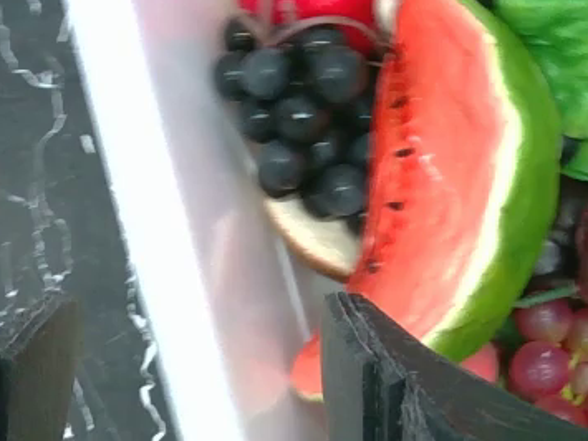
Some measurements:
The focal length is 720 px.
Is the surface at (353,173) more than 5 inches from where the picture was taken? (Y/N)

Y

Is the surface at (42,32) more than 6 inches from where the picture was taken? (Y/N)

Y

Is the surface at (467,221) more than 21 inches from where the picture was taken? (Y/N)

N

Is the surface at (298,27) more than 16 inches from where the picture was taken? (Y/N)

N

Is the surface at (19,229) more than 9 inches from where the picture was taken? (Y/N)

Y

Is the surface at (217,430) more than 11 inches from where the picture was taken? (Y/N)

N

